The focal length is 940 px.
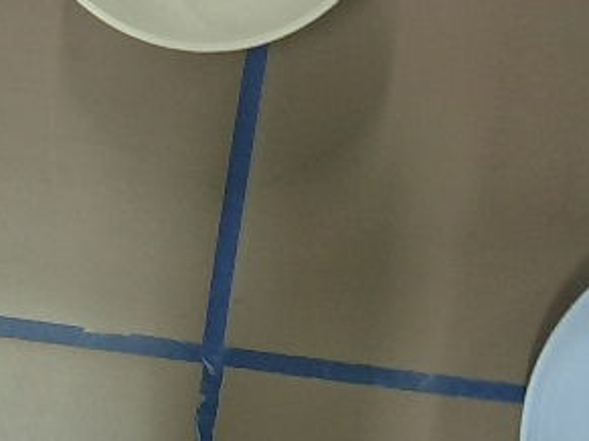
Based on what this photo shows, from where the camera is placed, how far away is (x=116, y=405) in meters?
0.443

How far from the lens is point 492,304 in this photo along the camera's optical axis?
1.531ft

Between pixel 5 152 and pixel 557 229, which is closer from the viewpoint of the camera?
pixel 5 152

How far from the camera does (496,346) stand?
468 millimetres

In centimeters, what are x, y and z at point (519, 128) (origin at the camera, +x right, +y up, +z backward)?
(10.6, 4.3, -46.5)

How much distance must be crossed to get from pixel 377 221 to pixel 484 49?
0.094 metres

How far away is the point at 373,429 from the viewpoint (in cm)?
46.1

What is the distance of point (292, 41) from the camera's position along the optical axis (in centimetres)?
44.9

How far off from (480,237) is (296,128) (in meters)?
0.104

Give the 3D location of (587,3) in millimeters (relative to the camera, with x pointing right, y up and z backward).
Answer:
(137, 101, -467)

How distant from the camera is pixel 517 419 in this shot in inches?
18.52

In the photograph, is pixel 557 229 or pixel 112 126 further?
pixel 557 229

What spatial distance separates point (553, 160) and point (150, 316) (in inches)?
8.15

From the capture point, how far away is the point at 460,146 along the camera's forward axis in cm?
46.2

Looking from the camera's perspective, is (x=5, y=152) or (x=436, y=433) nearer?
(x=5, y=152)

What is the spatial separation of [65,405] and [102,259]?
0.073 meters

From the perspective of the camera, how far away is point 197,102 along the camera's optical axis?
444mm

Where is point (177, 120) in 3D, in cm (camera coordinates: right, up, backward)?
(-5.5, 4.7, -44.3)

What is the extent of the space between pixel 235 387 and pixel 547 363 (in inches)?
5.86

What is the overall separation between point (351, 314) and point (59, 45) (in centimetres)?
18.7

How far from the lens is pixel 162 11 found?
0.411 m
